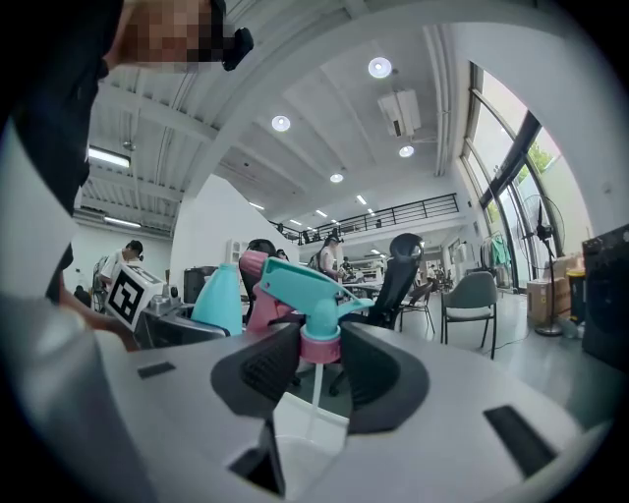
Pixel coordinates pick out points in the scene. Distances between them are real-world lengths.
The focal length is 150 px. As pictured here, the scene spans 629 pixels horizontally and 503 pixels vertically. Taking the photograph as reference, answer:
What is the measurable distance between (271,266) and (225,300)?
0.117 meters

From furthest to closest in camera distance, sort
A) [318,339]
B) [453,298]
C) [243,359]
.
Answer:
[453,298] > [318,339] > [243,359]

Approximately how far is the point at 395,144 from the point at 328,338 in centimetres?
532.5

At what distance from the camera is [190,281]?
79.06 inches

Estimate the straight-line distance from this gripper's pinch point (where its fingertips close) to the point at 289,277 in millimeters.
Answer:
35

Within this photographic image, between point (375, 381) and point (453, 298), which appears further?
point (453, 298)

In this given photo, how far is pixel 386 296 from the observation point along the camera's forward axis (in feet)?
2.553

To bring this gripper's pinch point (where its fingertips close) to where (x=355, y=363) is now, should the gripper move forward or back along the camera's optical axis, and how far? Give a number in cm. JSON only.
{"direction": "back", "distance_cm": 2.4}

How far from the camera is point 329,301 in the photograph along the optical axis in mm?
103

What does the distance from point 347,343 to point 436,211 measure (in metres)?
5.718

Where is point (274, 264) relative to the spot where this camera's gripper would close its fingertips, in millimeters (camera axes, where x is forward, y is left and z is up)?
(6, 28, 41)

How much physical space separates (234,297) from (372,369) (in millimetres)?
188

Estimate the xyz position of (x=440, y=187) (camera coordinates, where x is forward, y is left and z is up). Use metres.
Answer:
(3.921, -4.059, 2.077)

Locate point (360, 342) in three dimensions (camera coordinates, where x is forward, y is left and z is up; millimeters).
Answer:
(80, -25, -57)

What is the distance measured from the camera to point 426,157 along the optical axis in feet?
12.706

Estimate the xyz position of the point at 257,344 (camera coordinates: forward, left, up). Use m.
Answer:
(0.068, 0.032, -0.051)

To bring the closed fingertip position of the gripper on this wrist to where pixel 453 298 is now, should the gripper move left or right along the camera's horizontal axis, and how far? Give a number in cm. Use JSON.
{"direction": "right", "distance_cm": 102.3}

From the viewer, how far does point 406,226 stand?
4.703 metres

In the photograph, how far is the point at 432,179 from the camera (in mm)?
4048

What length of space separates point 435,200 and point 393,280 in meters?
5.130

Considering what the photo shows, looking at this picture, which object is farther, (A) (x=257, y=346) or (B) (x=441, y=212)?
(B) (x=441, y=212)

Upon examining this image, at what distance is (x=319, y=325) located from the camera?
0.328 ft

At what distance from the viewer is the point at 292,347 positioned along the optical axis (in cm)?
9.4

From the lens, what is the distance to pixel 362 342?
79 millimetres

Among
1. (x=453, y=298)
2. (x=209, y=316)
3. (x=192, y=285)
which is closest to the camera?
(x=209, y=316)

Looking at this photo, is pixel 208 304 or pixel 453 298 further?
pixel 453 298

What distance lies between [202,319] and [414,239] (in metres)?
0.998
